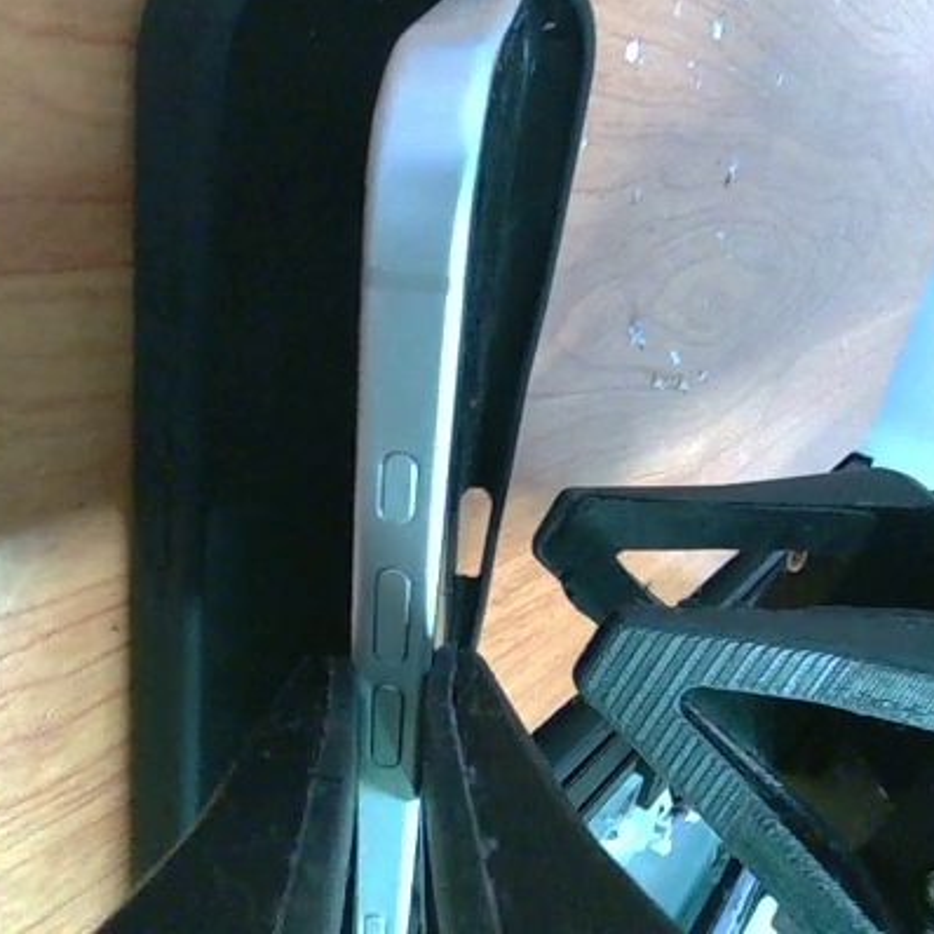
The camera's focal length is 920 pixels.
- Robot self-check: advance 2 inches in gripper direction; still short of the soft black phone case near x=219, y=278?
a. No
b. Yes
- a
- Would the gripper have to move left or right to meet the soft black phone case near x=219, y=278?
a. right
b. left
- b
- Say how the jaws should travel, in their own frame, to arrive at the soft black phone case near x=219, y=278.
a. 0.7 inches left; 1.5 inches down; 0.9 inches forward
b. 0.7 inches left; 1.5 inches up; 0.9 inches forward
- b
